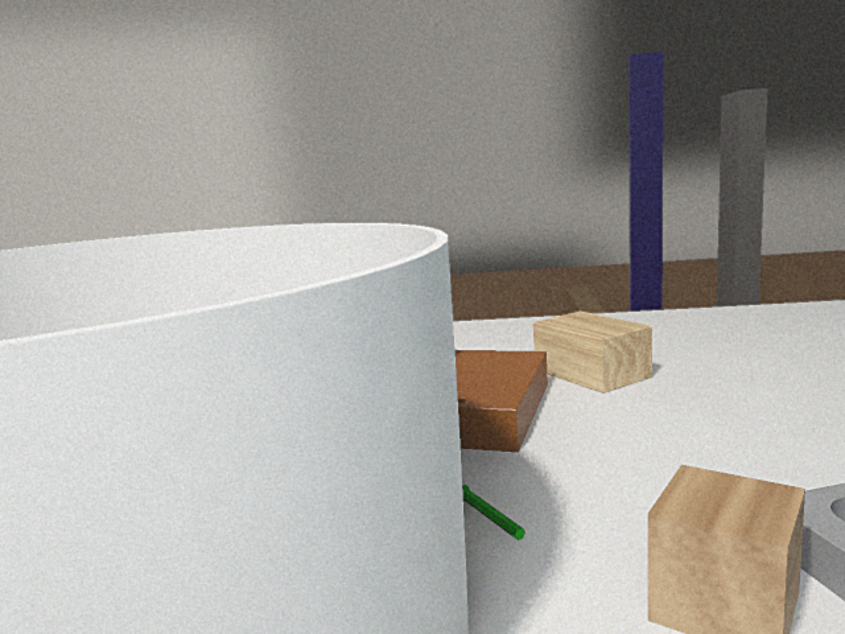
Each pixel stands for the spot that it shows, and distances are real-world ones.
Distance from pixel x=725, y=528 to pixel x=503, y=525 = 3.6 inches
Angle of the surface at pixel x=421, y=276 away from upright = 0°
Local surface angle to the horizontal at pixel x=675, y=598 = 90°
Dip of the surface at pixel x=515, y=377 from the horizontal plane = 0°
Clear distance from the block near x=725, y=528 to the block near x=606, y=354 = 6.7 inches
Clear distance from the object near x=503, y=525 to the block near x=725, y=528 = 2.1 inches
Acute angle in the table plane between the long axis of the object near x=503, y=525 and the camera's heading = 28°
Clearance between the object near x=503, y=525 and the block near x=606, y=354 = 5.6 inches
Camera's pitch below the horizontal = 13°
